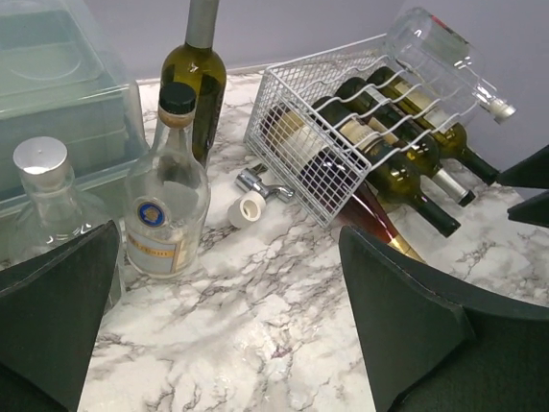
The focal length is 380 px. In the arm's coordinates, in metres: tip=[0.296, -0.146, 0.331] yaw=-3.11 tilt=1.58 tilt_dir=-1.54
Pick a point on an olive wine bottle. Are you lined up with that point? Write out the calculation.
Olive wine bottle: pixel (194, 65)
Where the gripper would land if lowered vertically: (175, 401)
Error right in the image ≈ -0.027 m (as if seen from straight overhead; perspective puts the point's pixel right of the landing spot)
Error up in the image ≈ 0.275 m
Image right, in the arm's axes = (cos(yaw), sin(yaw)) = (cos(-3.11), sin(-3.11)) = (-1.000, -0.032)
Image up, in the arm's axes = (-sin(yaw), cos(yaw)) = (0.032, -1.000)
Move = error right · image right + error up · image up = -0.027 · (-1.000, -0.032) + 0.275 · (0.032, -1.000) = (0.036, -0.274) m
Goal = tip + move = (0.296, -0.146) + (0.036, -0.274) = (0.332, -0.420) m
Length of the move = √(0.036² + (-0.274)²) = 0.276 m
Lined up (within 0.02 m)? 0.276 ≥ 0.02, so no
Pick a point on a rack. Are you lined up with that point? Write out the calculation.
Rack: pixel (287, 133)
Where the gripper would land if lowered vertically: (175, 401)
Error right in the image ≈ 0.120 m
Error up in the image ≈ 0.346 m
Image right, in the arm's axes = (cos(yaw), sin(yaw)) = (cos(-3.11), sin(-3.11)) = (-1.000, -0.032)
Image up, in the arm's axes = (-sin(yaw), cos(yaw)) = (0.032, -1.000)
Move = error right · image right + error up · image up = 0.120 · (-1.000, -0.032) + 0.346 · (0.032, -1.000) = (-0.109, -0.350) m
Goal = tip + move = (0.296, -0.146) + (-0.109, -0.350) = (0.187, -0.496) m
Length of the move = √((-0.109)² + (-0.350)²) = 0.367 m
Lined up (within 0.02 m)? 0.367 ≥ 0.02, so no
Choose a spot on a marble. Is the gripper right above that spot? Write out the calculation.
Marble: pixel (251, 332)
Where the gripper would land if lowered vertically: (175, 401)
Error right in the image ≈ 0.081 m
Error up in the image ≈ 0.075 m
Image right, in the arm's axes = (cos(yaw), sin(yaw)) = (cos(-3.11), sin(-3.11)) = (-1.000, -0.032)
Image up, in the arm's axes = (-sin(yaw), cos(yaw)) = (0.032, -1.000)
Move = error right · image right + error up · image up = 0.081 · (-1.000, -0.032) + 0.075 · (0.032, -1.000) = (-0.079, -0.078) m
Goal = tip + move = (0.296, -0.146) + (-0.079, -0.078) = (0.217, -0.224) m
Length of the move = √((-0.079)² + (-0.078)²) = 0.111 m
Lined up (within 0.02 m)? 0.111 ≥ 0.02, so no
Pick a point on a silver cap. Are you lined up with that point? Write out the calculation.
Silver cap: pixel (40, 157)
Where the gripper would land if lowered vertically: (175, 401)
Error right in the image ≈ -0.115 m
Error up in the image ≈ 0.093 m
Image right, in the arm's axes = (cos(yaw), sin(yaw)) = (cos(-3.11), sin(-3.11)) = (-1.000, -0.032)
Image up, in the arm's axes = (-sin(yaw), cos(yaw)) = (0.032, -1.000)
Move = error right · image right + error up · image up = -0.115 · (-1.000, -0.032) + 0.093 · (0.032, -1.000) = (0.118, -0.089) m
Goal = tip + move = (0.296, -0.146) + (0.118, -0.089) = (0.414, -0.235) m
Length of the move = √(0.118² + (-0.089)²) = 0.148 m
Lined up (within 0.02 m)? 0.148 ≥ 0.02, so no
